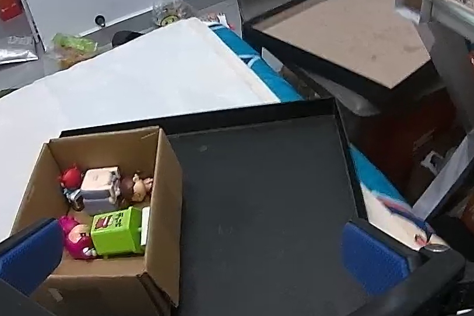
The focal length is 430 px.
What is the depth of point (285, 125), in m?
0.60
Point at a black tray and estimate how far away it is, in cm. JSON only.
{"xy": [264, 199], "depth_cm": 51.3}
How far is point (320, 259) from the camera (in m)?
0.44
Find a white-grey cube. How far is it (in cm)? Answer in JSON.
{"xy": [99, 186], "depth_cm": 50.7}
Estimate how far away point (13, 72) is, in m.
1.77
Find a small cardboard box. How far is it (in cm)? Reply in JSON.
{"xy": [165, 199], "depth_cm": 45.1}
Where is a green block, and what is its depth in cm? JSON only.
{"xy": [118, 230], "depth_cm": 44.8}
